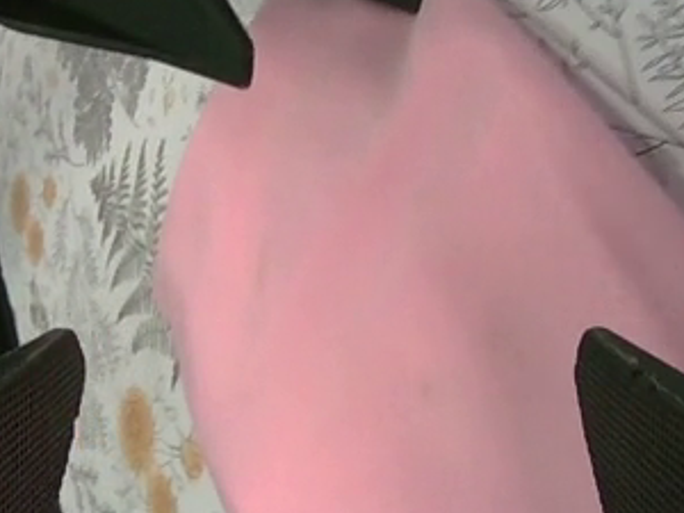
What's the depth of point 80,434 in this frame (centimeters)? 49.1 cm
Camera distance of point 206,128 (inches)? 12.9 in
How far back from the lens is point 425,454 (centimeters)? 24.5 cm
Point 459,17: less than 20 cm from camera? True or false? False
